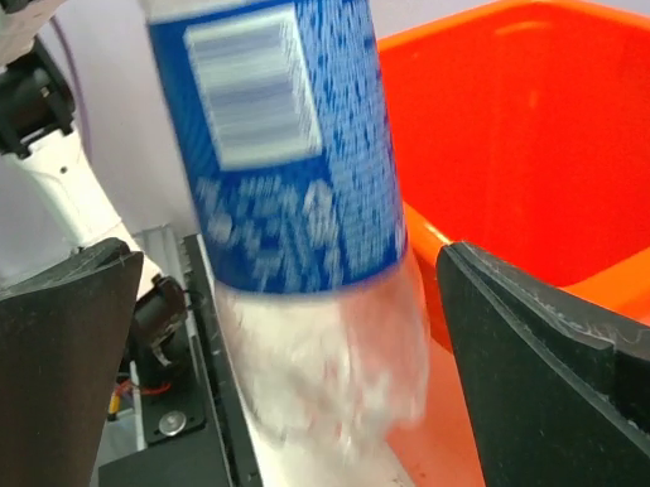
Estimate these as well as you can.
(1) Tell me whether the blue label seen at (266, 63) has to head closer to the camera or farther from the camera to reach the bin seen at (615, 139). Return JSON.
Solution: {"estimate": "farther"}
(2) Is the blue label to the left or right of the bin seen at (615, 139) in the image? Return JSON.
Solution: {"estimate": "left"}
(3) Would the blue label be narrow enough for fingers opened to 100 mm? Return JSON.
Solution: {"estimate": true}
